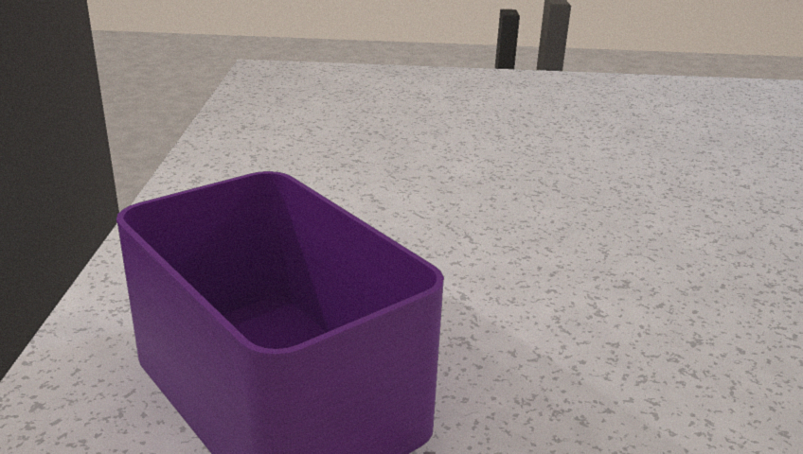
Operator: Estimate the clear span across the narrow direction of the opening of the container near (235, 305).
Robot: 0.15 m
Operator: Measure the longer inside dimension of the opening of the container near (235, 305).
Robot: 0.23 m
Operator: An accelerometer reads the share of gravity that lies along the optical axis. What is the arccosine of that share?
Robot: 62°
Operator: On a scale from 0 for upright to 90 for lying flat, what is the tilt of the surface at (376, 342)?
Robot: 0°
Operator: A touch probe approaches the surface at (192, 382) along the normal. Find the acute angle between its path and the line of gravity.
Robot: 90°
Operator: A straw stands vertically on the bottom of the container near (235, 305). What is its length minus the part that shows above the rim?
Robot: 0.13 m
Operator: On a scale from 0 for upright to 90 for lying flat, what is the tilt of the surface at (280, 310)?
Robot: 90°
